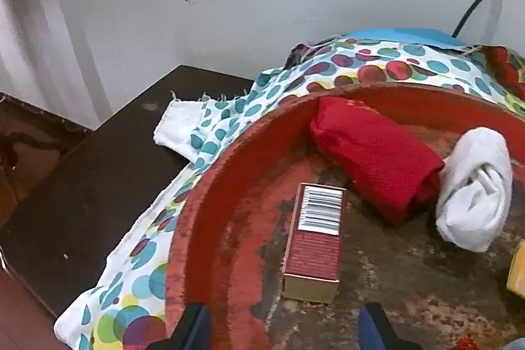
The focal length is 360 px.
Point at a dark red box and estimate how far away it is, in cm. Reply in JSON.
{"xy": [316, 243], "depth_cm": 18.4}
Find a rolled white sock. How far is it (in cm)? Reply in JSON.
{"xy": [472, 191], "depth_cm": 18.0}
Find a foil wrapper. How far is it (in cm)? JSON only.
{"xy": [463, 347], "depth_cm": 15.8}
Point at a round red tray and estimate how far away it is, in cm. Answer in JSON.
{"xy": [185, 266], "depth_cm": 16.5}
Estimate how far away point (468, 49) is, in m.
0.32
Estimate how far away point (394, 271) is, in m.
0.20
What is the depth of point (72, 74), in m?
0.92
